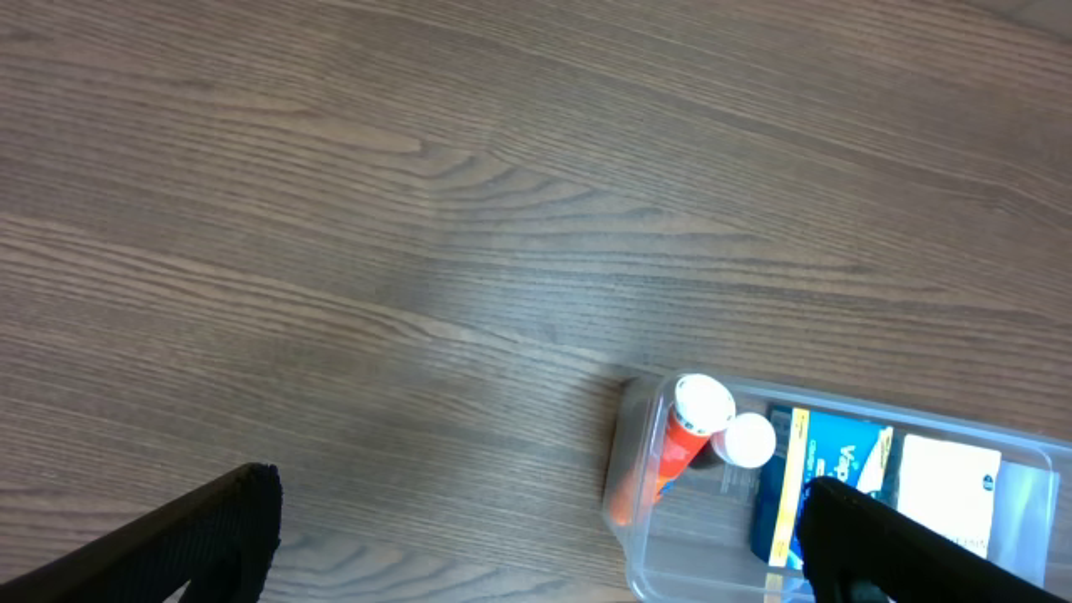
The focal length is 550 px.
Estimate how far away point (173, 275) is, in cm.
36.0
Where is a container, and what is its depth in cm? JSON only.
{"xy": [690, 560], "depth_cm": 40.0}
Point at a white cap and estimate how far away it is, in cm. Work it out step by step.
Location: (742, 444)
Edge pixels: (728, 461), (768, 420)
Size in pixels = sqrt((768 - 728)^2 + (461 - 420)^2) = 57 px
Actual size: about 3.2 cm
Distance from the camera = focal length * actual size / size in pixels = 550 * 3.2 / 57 = 30.9 cm
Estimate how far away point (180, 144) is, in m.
0.366
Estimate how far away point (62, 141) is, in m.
0.355
